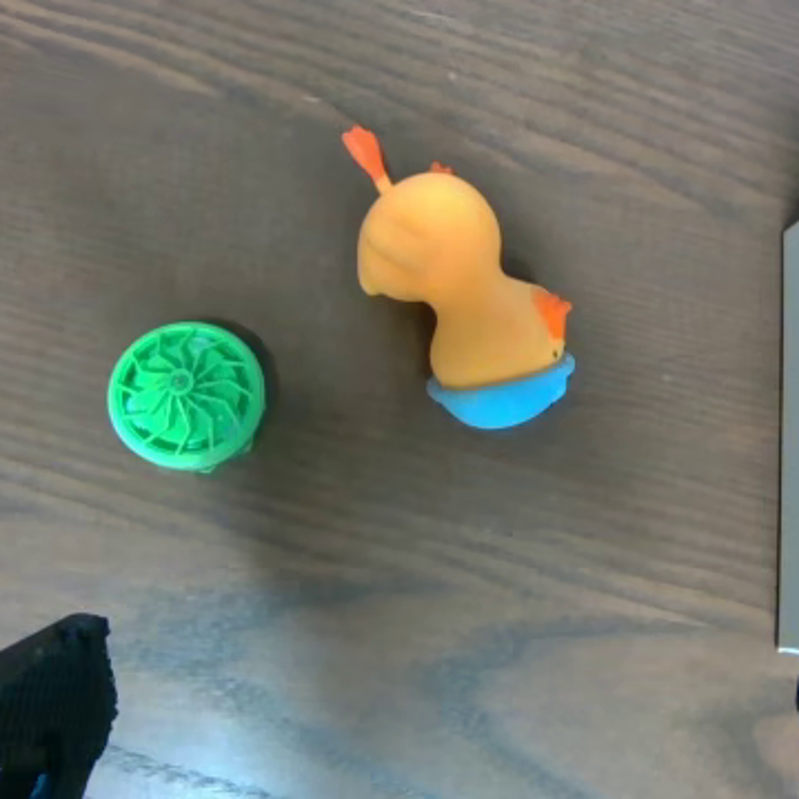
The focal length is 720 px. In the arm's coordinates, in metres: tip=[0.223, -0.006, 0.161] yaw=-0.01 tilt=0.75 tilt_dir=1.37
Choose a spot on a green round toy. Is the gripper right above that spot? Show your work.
Green round toy: pixel (187, 376)
Where the gripper would land: (356, 622)
Gap right in the image ≈ -0.063 m
Gap up in the image ≈ 0.080 m
Image right, in the arm's axes = (cos(yaw), sin(yaw)) = (cos(-0.01), sin(-0.01)) = (1.000, -0.010)
Image up, in the arm's axes = (-sin(yaw), cos(yaw)) = (0.010, 1.000)
Move = gap right * image right + gap up * image up = -0.063 * (1.000, -0.010) + 0.080 * (0.010, 1.000) = (-0.062, 0.081) m
Goal = tip + move = (0.223, -0.006) + (-0.062, 0.081) = (0.161, 0.075) m
Distance to move = sqrt((-0.062)^2 + 0.081^2) = 0.102 m
Lined up (within 0.02 m)? 0.102 >= 0.02, so no
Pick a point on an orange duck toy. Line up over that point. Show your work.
Orange duck toy: pixel (429, 240)
Where the gripper would land: (356, 622)
Gap right in the image ≈ 0.016 m
Gap up in the image ≈ 0.128 m
Image right, in the arm's axes = (cos(yaw), sin(yaw)) = (cos(-0.01), sin(-0.01)) = (1.000, -0.010)
Image up, in the arm's axes = (-sin(yaw), cos(yaw)) = (0.010, 1.000)
Move = gap right * image right + gap up * image up = 0.016 * (1.000, -0.010) + 0.128 * (0.010, 1.000) = (0.017, 0.128) m
Goal = tip + move = (0.223, -0.006) + (0.017, 0.128) = (0.240, 0.122) m
Distance to move = sqrt(0.017^2 + 0.128^2) = 0.129 m
Lined up already (within 0.02 m)? 0.129 >= 0.02, so no
